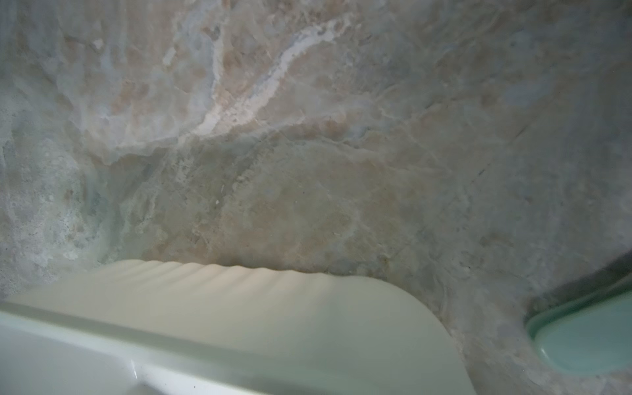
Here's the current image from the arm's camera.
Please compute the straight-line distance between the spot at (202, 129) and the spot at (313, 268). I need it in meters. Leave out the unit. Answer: 0.088
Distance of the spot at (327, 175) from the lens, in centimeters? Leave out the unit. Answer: 10.3
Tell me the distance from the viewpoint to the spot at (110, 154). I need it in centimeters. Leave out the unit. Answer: 13.4
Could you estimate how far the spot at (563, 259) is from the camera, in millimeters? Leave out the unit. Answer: 85
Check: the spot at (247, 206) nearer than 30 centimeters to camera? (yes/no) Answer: yes
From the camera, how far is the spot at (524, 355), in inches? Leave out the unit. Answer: 3.7
